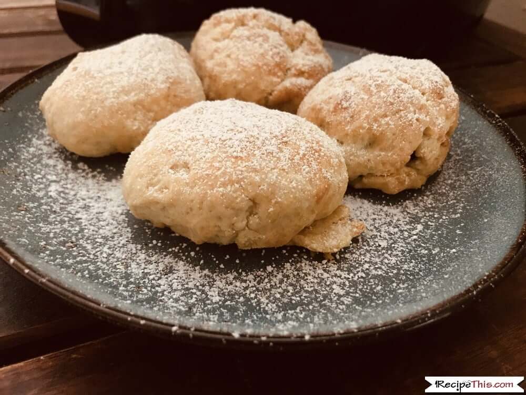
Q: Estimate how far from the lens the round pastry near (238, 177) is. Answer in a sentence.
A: The round pastry near (238, 177) is at a depth of 25.7cm.
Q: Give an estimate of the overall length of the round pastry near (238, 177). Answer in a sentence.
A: The estimated length of the round pastry near (238, 177) is 8.0cm.
